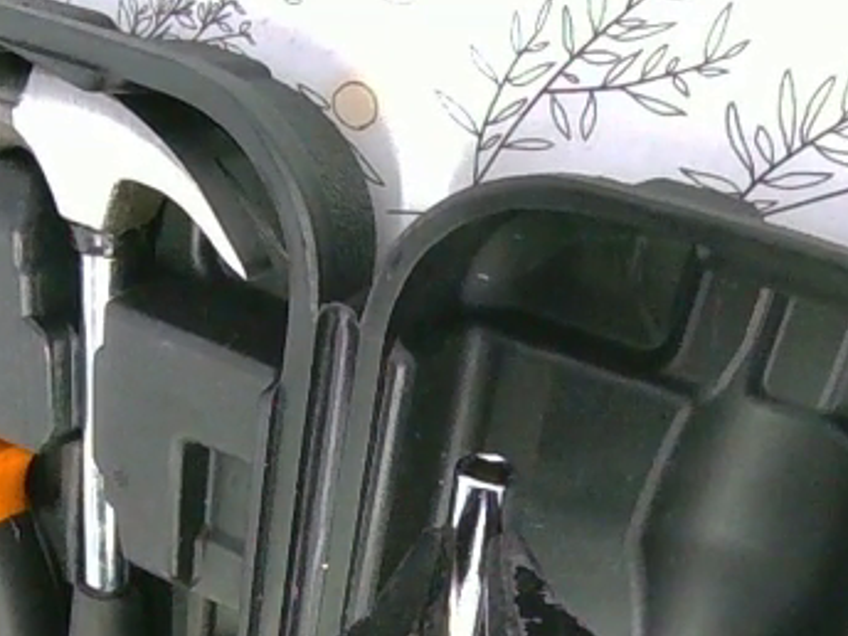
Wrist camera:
Fill the blank with left or right so the sentence is correct for the camera view: 'The gripper is not to the ___ of the hammer at pixel x=109, y=171.' left
If the camera swivels sideways, in which direction, left or right, does the hammer at pixel x=109, y=171 get centred before it is lost? left
